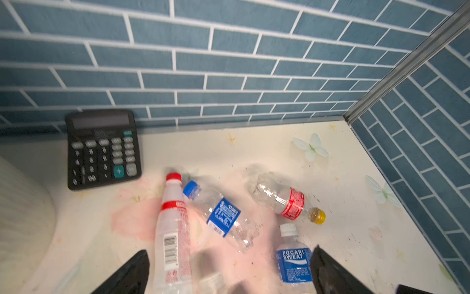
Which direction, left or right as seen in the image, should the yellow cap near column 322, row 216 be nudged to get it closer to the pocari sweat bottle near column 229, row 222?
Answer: Left
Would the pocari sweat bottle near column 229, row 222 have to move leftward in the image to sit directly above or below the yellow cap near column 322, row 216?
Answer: No
